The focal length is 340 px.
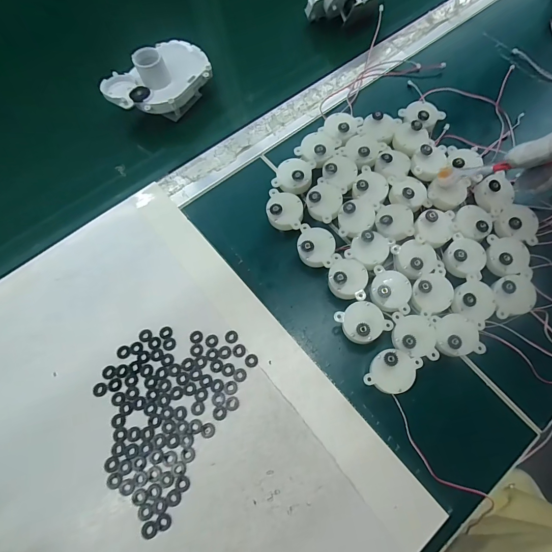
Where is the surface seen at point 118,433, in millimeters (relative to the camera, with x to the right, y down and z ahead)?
(-117, 121, 269)

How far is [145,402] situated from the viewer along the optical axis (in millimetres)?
276

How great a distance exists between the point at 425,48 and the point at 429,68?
35 millimetres

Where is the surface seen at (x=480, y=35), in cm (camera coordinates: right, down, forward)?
(25.0, -29.2, 39.6)

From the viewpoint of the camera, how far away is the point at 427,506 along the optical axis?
0.225 meters

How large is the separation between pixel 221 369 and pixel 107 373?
90mm

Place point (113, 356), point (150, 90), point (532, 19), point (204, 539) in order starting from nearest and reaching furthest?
point (204, 539) → point (113, 356) → point (150, 90) → point (532, 19)

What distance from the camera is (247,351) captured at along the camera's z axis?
282mm

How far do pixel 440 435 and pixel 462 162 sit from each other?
9.29 inches

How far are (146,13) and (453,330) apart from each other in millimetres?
756

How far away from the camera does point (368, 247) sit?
28.0 cm

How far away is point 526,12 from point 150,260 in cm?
54.7

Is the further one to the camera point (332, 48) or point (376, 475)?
point (332, 48)

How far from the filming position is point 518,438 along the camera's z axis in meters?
0.235

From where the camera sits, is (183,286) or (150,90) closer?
(183,286)

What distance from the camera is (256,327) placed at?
0.289m

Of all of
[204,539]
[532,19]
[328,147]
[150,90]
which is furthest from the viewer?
[532,19]

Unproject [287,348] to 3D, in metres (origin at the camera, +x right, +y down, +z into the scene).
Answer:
(0.011, 0.061, 0.279)

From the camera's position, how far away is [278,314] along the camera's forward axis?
0.960ft

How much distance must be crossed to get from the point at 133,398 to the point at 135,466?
5.0 centimetres

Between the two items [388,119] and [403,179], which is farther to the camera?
[388,119]

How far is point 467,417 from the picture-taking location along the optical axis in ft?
0.808

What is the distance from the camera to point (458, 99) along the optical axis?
13.86 inches
